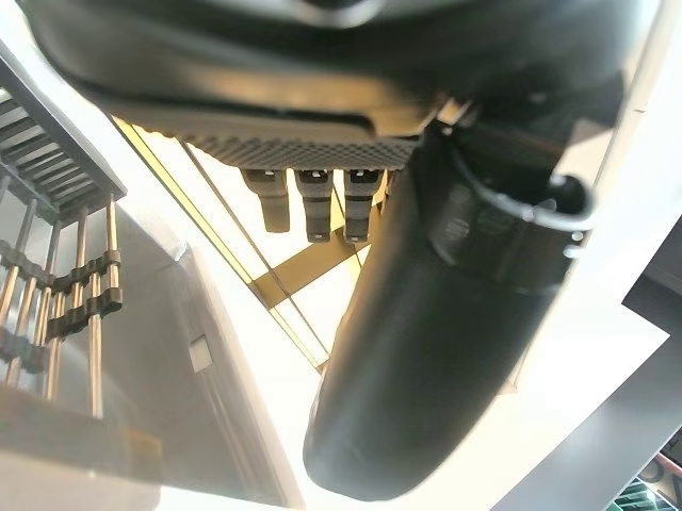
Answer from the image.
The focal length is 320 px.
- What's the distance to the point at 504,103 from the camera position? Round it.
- about 5 cm
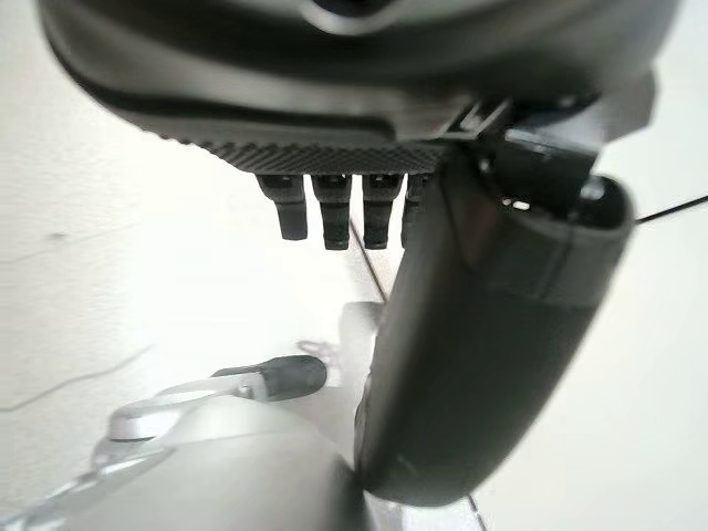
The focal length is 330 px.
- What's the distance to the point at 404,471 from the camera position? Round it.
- about 8 cm
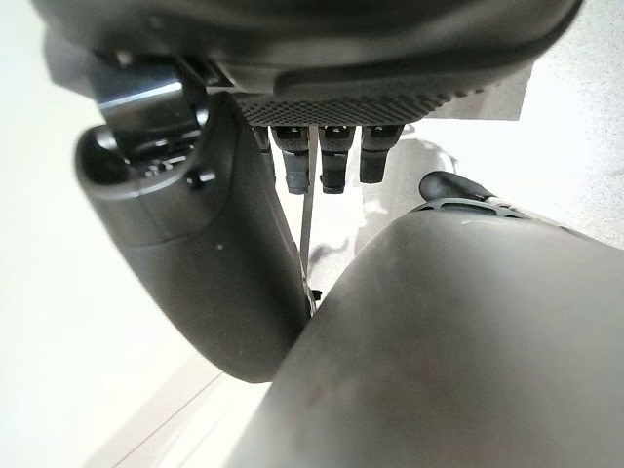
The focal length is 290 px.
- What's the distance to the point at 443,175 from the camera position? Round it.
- about 58 cm
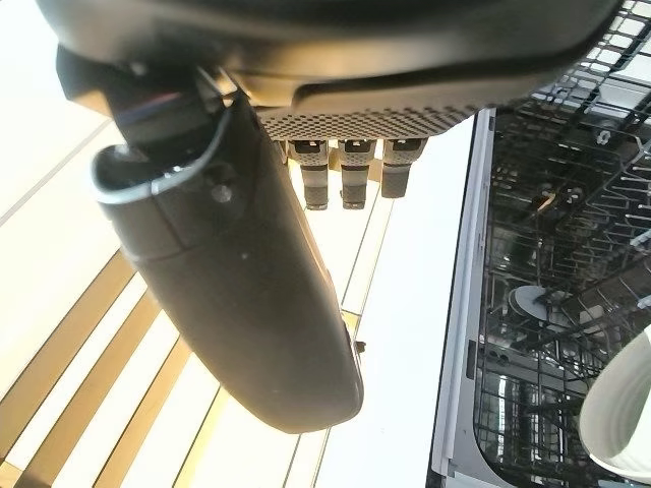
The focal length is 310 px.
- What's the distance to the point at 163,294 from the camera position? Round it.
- about 6 cm
